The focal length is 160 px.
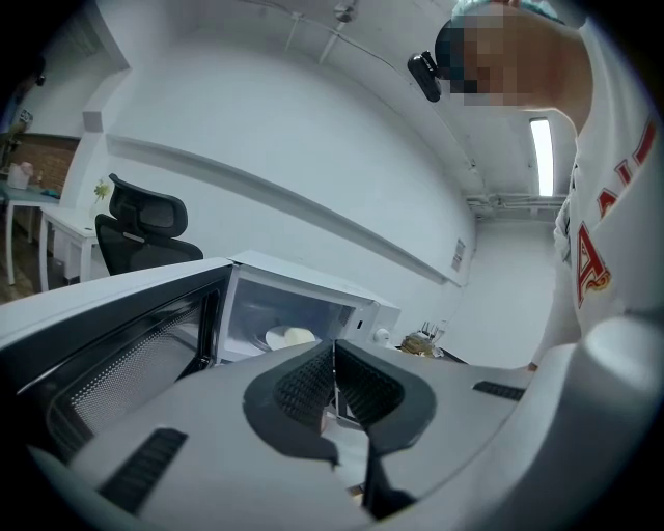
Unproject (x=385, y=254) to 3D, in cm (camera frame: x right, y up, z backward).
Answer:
(63.5, 12.2, -181.3)

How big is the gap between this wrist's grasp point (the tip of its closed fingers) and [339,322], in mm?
336

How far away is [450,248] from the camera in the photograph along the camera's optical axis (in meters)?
2.201

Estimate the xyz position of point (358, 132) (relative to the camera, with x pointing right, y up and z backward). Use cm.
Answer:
(26.3, 133.7, -128.8)

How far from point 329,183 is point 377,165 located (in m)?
0.602

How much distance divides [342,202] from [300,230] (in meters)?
0.460

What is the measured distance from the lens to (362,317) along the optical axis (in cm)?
39.2

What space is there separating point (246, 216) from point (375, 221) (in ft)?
3.919

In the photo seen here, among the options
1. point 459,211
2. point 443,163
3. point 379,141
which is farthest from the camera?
point 459,211

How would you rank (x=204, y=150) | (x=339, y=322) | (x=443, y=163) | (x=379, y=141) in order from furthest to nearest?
(x=443, y=163)
(x=379, y=141)
(x=204, y=150)
(x=339, y=322)

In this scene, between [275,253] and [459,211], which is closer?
[275,253]

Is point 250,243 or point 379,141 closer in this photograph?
point 250,243

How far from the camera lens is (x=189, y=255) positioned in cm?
47.0

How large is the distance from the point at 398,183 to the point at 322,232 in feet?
3.461

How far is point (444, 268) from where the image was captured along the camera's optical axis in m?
2.199

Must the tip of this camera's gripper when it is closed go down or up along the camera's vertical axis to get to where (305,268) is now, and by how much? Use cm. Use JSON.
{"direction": "up", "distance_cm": 4.2}

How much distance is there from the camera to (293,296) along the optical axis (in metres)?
0.602

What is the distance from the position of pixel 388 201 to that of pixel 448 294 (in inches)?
90.57

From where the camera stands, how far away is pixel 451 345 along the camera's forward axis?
8.171 feet

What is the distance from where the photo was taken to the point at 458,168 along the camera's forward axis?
180.5cm

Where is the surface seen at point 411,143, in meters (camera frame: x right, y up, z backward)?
(1.005, 1.545, -1.573)

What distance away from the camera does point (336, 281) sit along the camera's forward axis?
1.611 feet

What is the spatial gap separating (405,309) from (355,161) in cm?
201.0

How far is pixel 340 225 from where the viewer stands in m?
1.533

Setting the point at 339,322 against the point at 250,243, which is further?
the point at 250,243

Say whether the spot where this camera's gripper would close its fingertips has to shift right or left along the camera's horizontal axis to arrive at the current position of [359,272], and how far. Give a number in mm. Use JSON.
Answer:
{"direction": "right", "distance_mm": 292}

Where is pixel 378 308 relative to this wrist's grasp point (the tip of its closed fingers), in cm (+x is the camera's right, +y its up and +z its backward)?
(10.6, -5.5, -26.2)
